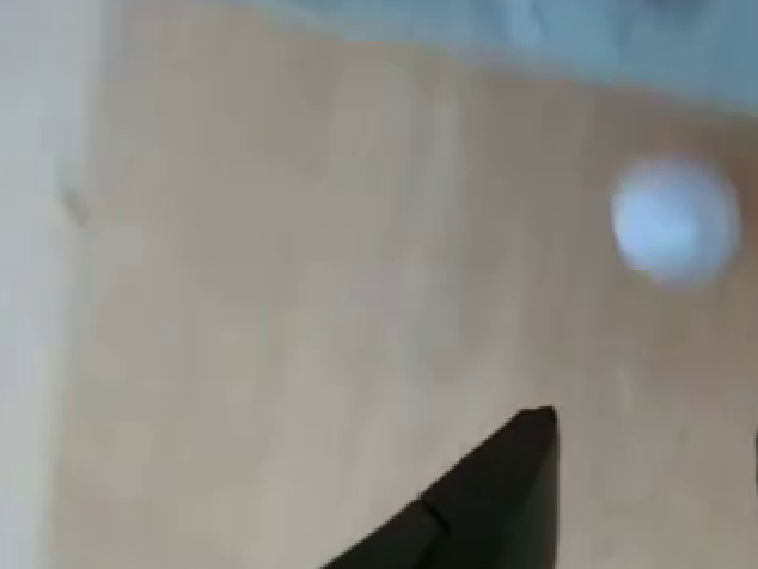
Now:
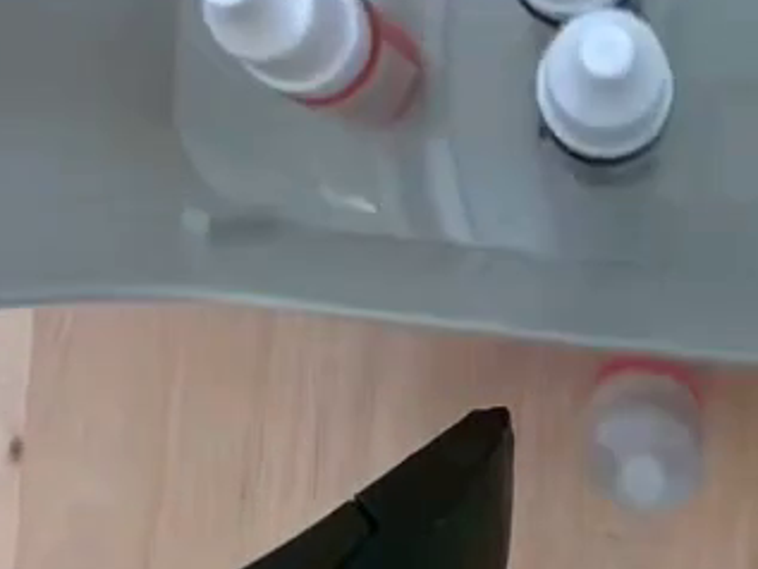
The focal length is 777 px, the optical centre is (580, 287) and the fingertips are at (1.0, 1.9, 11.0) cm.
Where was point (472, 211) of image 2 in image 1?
[539, 8]
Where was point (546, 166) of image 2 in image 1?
out of view
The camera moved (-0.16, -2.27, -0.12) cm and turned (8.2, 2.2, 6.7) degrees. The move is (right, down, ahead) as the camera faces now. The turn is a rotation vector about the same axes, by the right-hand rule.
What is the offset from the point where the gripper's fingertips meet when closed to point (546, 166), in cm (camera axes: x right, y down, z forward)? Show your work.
Match in image 1: out of view, so can't triangulate
Depth by eye ≈ 13.1 cm
Right of the camera = (x − centre x) × depth ÷ focal length = (546 − 580) × 13.1 ÷ 777 = -0.6 cm
Down from the camera = (y − centre y) × depth ÷ focal length = (166 − 287) × 13.1 ÷ 777 = -2.0 cm
Offset = (right, down, depth) − fingertips = (-0.6, -2.0, 13.1) − (1.0, 1.9, 11.0) = (-1.6, -3.9, 2.1) cm
Between the fingers? no
